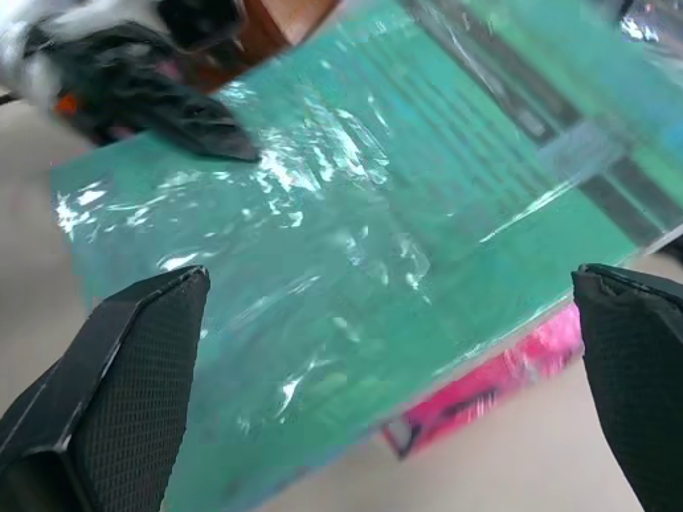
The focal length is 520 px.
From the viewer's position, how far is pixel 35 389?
2.51 inches

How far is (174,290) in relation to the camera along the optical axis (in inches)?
3.45

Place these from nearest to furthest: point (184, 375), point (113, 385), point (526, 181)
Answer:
point (113, 385) < point (184, 375) < point (526, 181)

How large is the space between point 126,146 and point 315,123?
9.1 cm

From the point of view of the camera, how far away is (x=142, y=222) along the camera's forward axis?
0.222 metres

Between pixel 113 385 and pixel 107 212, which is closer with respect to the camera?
pixel 113 385

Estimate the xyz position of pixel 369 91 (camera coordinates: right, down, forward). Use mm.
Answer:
(13, -76, 238)

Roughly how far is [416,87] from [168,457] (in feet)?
0.641

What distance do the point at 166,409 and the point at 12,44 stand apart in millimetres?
254

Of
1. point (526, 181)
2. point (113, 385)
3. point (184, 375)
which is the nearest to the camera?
point (113, 385)

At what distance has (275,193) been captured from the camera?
22.1cm

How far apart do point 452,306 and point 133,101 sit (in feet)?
0.555

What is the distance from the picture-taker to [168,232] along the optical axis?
21.8cm

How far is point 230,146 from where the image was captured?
23.0cm

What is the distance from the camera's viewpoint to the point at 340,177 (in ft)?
0.719

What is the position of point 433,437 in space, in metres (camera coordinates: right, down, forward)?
(0.049, 0.096, 0.279)

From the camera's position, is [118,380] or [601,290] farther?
[601,290]

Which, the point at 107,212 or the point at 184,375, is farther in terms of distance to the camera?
the point at 107,212

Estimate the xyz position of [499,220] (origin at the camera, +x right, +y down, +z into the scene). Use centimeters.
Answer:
(6.0, -1.4, 19.7)

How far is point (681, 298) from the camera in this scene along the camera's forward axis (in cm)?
7.6

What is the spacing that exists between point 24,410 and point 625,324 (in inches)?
3.37

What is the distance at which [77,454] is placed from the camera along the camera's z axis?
0.058 meters

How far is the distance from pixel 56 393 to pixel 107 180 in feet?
0.637
